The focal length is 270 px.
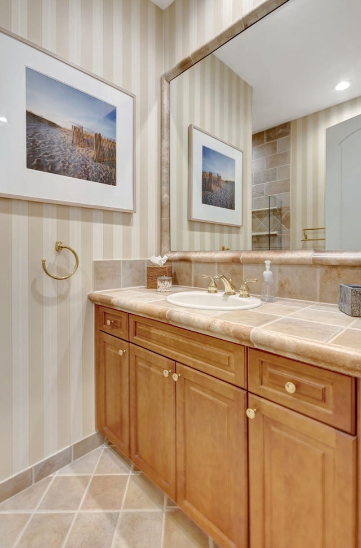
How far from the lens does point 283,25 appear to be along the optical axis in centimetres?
123

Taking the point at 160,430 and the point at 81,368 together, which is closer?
the point at 160,430

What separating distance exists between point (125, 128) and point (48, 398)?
1551 millimetres

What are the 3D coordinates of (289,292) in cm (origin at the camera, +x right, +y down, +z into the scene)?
(51, 8, 125)

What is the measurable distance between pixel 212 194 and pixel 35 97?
3.30 feet

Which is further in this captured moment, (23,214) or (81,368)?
(81,368)

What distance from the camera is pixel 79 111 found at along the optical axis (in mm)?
1397

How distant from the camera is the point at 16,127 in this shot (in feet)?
3.90

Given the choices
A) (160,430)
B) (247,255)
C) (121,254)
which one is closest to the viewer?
(160,430)

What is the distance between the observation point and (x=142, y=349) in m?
1.19

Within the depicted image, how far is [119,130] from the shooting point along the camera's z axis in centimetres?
158

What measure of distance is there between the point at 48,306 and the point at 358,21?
1.78 metres

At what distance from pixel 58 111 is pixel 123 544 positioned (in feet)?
6.18

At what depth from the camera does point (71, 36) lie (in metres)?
1.37

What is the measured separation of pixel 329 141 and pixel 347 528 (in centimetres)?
125

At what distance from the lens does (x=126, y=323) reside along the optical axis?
1275 millimetres

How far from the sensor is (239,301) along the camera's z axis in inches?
48.4

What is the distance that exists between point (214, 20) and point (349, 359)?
73.4 inches

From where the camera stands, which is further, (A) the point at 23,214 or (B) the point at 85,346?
(B) the point at 85,346

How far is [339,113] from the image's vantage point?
3.52 feet

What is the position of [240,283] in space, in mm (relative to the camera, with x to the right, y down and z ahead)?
(320, 48, 1430)

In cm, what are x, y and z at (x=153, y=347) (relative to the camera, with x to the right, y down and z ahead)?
(-12, 31, 113)

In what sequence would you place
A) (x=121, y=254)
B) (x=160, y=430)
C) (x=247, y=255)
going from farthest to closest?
(x=121, y=254), (x=247, y=255), (x=160, y=430)
